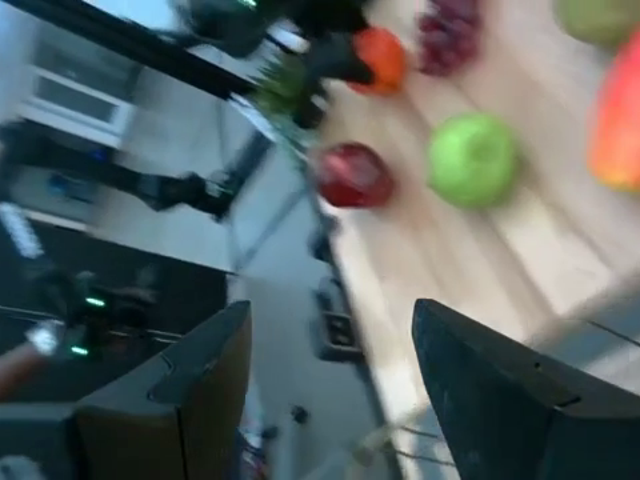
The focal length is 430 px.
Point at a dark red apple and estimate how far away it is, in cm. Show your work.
Position in the image: (355, 175)
Edge pixels: (318, 175), (391, 175)
Apparent span = 391 − 318 = 73 px
Physical span ≈ 7.9 cm
Depth = focal length × physical span / apparent span = 430 × 7.9 / 73 = 46.5 cm
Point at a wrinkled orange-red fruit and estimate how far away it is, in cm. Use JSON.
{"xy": [378, 46], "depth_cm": 49.4}
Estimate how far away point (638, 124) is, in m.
0.24
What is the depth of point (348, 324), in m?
0.46
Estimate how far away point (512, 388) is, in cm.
6.6
